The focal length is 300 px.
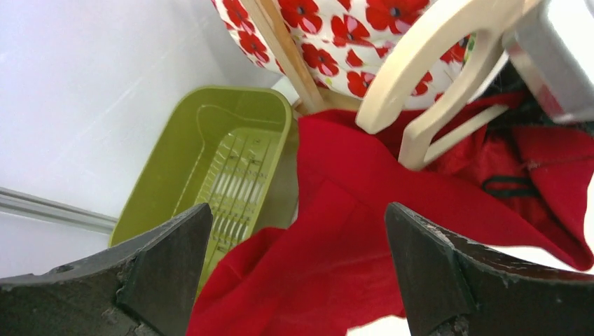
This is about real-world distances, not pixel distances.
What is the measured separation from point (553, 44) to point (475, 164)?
0.17 meters

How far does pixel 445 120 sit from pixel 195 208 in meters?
0.12

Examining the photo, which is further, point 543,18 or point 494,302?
point 543,18

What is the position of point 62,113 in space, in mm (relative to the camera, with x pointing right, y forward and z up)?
(-421, 527, 99)

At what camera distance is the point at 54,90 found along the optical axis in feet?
1.64

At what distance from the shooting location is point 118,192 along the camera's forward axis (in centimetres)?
69.8

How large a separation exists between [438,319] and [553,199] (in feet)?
0.57

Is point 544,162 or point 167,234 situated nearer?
point 167,234

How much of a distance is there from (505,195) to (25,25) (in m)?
0.63

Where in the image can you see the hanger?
[412, 61]

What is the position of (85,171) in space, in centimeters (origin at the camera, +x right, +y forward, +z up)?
(-44.6, 61.7, -0.4)

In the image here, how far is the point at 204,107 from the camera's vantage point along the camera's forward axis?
0.64 m

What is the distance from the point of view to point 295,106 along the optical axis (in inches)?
25.46

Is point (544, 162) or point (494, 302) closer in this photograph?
point (494, 302)

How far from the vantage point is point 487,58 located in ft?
0.38

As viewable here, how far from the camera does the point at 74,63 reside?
49.4 centimetres

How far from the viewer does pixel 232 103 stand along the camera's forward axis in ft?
2.05

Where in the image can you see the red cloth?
(364,245)

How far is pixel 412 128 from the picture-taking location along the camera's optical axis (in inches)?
5.88
